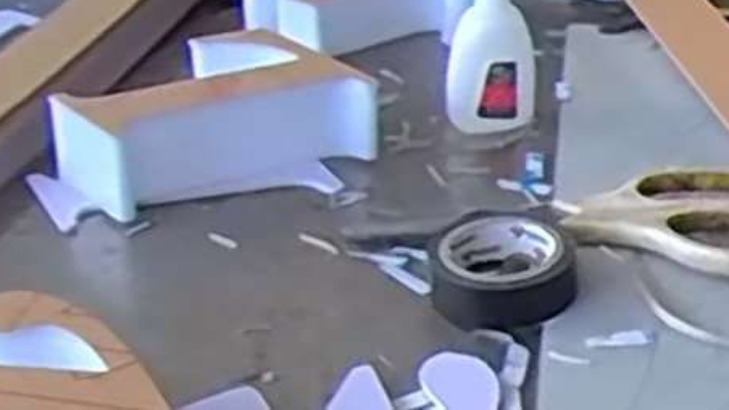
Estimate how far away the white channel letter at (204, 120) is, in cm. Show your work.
Opposite edges: (25, 178), (377, 129)
True size ≈ 16.6 cm
Size in pixels = √((377 - 25)² + (178 - 129)²) = 355 px
Focal length ≈ 1220 px
Depth = focal length × true size / size in pixels = 1220 × 16.6 / 355 = 57.0 cm
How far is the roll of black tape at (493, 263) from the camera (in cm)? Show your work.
Opposite edges: (429, 271), (577, 271)
True size ≈ 5.8 cm
Size in pixels = 577 - 429 = 148 px
Depth = focal length × true size / size in pixels = 1220 × 5.8 / 148 = 47.8 cm
